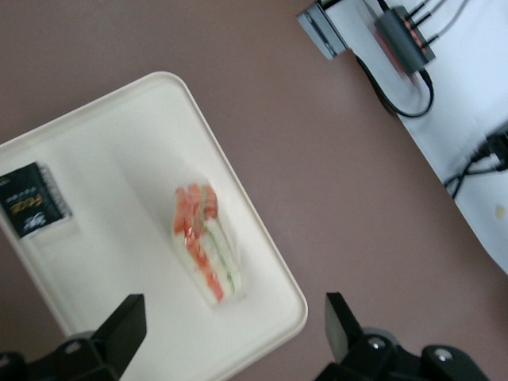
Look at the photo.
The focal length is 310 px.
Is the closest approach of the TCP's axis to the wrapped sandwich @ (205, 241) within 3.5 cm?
No.
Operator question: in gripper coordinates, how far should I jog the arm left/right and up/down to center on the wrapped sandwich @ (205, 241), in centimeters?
5.2 cm to the left; 3.2 cm down.
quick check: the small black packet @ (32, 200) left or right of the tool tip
Left.
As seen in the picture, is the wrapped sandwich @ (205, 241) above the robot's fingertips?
Yes.
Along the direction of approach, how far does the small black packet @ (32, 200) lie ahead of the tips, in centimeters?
About 19.1 cm.
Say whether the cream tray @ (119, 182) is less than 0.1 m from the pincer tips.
No.
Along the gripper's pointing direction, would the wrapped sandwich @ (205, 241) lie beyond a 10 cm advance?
Yes.
